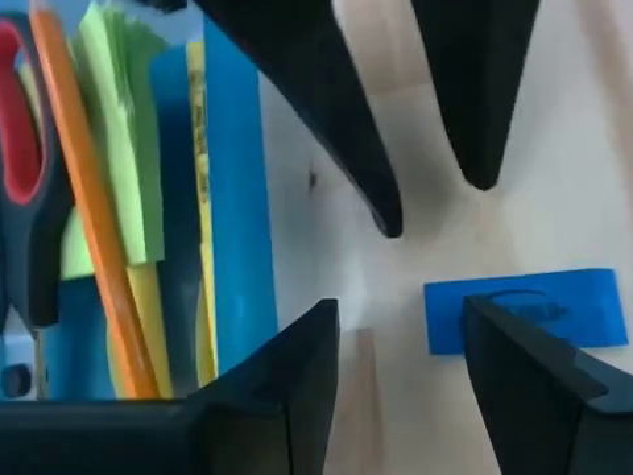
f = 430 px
Operator: Between point 332,166 and point 563,195, how far is it? I need it in cm. No need to be exact. Answer in a sentence.
Robot: Point 332,166 lies at a distance from point 563,195 of about 7 centimeters.
Operator: What distance is there between point 615,384 and point 631,358? I need it in cm. No need to be exact. Answer in a sentence.
Robot: In the real scene, point 615,384 and point 631,358 are separated by 5 centimeters, point to point.
Operator: distance camera point 112,393
I need it in cm. No need to be exact. Answer in a sentence.
Robot: The camera is separated from point 112,393 by 14 centimeters.
